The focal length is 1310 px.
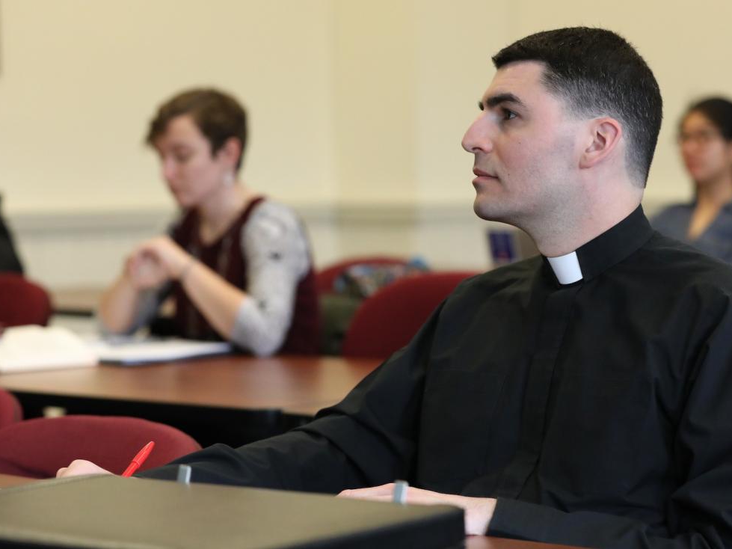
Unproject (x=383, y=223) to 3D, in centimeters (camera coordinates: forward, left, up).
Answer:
(613, -8, 24)

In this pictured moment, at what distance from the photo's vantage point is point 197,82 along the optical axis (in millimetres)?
5991

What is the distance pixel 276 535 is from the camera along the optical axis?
971mm

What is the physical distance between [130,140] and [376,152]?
114 centimetres

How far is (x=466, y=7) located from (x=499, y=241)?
2.33 meters

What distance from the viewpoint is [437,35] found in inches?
235

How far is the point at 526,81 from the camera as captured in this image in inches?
68.9

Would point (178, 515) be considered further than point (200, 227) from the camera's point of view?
No

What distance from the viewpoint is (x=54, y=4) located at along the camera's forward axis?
561cm

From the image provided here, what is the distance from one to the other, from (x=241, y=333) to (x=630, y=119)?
172 centimetres

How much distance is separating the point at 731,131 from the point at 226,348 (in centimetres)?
237

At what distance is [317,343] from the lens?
3.62m

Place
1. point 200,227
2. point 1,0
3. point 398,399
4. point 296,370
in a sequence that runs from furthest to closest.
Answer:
point 1,0 > point 200,227 > point 296,370 > point 398,399

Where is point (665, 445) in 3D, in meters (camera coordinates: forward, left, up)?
(1.57, -0.36, -0.21)

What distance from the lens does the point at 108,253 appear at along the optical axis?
19.1 ft

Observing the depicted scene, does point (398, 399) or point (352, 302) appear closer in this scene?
point (398, 399)

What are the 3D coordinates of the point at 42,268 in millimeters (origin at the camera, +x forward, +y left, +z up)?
(5642, 1383, 27)

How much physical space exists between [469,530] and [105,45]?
4653mm

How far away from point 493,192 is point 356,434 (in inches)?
15.9

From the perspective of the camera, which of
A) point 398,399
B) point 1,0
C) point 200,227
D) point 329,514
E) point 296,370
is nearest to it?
point 329,514

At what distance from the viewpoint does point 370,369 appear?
9.68 ft

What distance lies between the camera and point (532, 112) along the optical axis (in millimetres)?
1730

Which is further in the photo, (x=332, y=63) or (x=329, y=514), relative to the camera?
(x=332, y=63)
